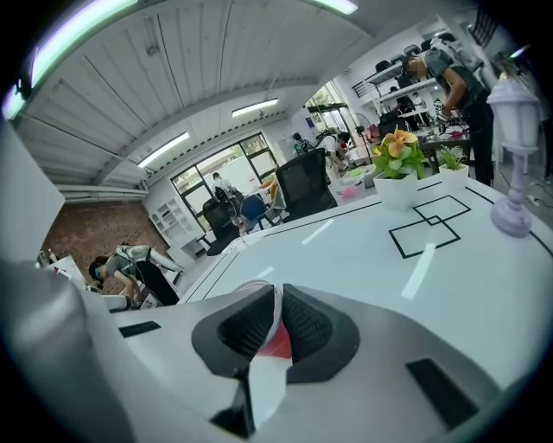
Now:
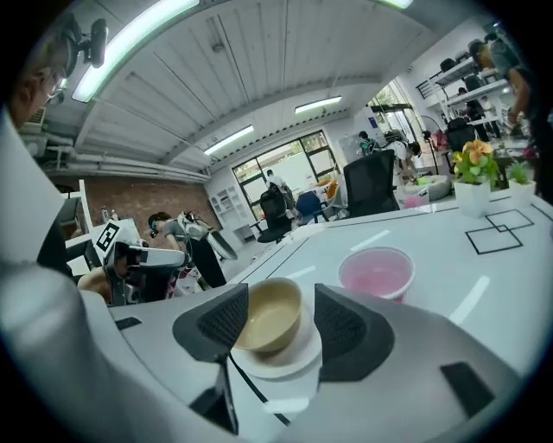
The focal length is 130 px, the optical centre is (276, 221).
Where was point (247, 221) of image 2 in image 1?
[194, 234]
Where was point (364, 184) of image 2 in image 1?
[298, 184]
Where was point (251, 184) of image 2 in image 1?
[193, 194]
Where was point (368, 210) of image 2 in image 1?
[306, 207]
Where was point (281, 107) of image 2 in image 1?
[218, 112]
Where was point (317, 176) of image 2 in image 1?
[260, 178]
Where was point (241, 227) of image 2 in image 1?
[189, 242]
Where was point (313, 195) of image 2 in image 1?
[256, 198]
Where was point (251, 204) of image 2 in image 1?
[196, 215]
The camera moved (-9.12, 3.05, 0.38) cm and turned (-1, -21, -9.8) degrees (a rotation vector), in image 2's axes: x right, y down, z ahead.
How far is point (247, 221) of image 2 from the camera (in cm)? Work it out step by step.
In image 1: (194, 234)
Lens distortion: too large to triangulate
Estimated depth ≈ 414.2 cm
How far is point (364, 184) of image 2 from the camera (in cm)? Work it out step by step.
In image 1: (298, 184)
Lens distortion: too large to triangulate
Estimated depth ≈ 86.2 cm
